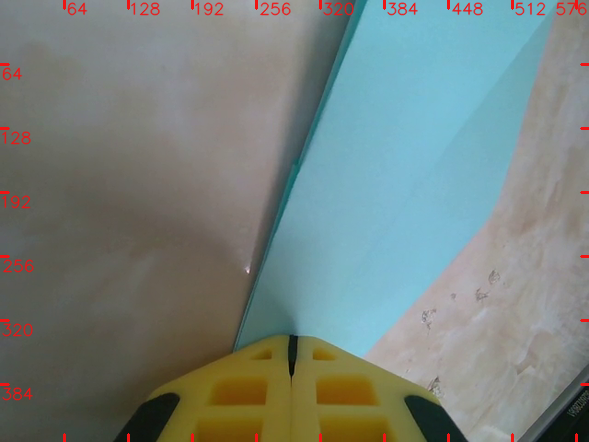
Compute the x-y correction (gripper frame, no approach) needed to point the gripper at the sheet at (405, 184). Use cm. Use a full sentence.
The end effector points straight at the sheet at (405, 184) after shifting 3.2 centimeters right and 3.7 centimeters up.
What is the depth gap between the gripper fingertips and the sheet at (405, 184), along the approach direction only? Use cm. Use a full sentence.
Along the gripper's pointing direction, the sheet at (405, 184) lies ahead of the fingertips by 2.8 centimeters.
